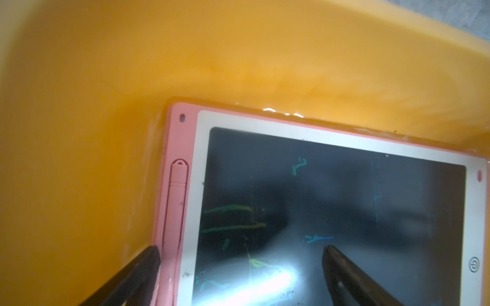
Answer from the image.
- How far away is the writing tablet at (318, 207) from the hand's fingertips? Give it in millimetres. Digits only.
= 67
